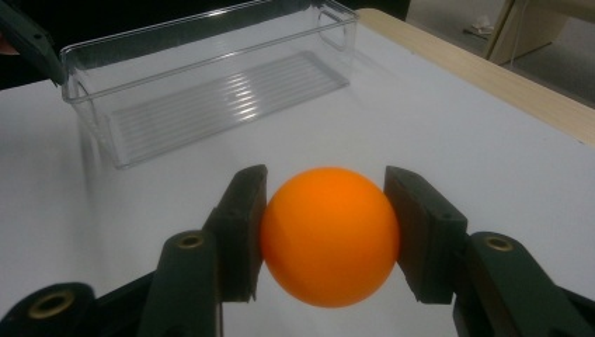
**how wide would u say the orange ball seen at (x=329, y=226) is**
Around 0.036 m, I'd say.

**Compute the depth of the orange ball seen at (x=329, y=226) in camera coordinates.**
Somewhere near 0.071 m.

